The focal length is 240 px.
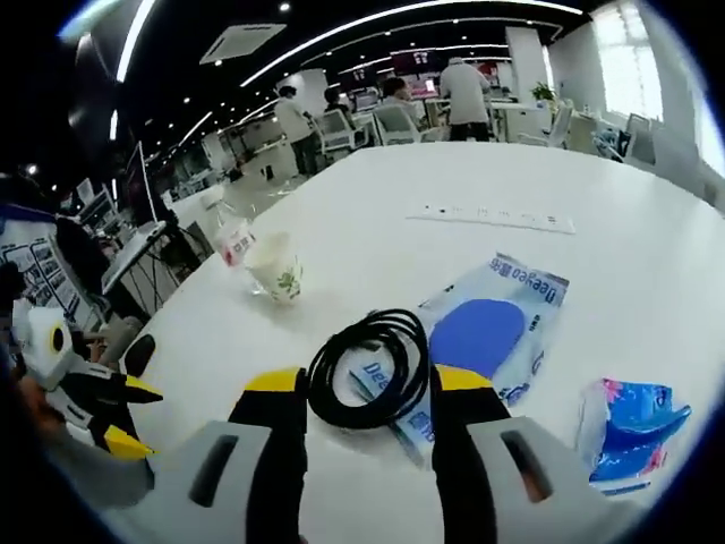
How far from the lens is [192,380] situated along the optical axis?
0.760 feet

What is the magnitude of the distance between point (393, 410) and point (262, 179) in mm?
5125

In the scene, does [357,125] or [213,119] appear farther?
[213,119]

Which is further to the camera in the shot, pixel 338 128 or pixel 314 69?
pixel 314 69

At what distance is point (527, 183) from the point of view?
0.411m

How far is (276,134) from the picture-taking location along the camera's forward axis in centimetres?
432.6

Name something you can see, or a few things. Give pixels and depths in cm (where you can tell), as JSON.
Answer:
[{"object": "white strip", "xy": [493, 215], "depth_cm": 34.7}, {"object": "cream cup", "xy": [275, 271], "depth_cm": 25.9}, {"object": "cable coil", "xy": [368, 368]}]

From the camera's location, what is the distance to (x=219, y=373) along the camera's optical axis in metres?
0.236

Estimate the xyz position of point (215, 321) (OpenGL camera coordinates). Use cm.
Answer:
(-23.5, -8.4, -31.5)

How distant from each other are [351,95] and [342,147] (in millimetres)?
1106

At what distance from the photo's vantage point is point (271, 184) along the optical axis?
4.016 metres

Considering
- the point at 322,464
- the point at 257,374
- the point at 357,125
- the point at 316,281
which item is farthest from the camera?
the point at 357,125

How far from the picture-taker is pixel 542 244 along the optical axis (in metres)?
0.269

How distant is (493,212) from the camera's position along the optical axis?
1.164ft

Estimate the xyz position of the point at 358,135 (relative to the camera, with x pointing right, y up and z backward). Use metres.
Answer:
(-0.100, 1.659, -2.692)

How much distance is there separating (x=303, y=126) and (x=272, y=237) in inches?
126.38

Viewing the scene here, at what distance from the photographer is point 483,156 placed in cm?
58.2

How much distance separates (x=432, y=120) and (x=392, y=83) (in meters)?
0.575
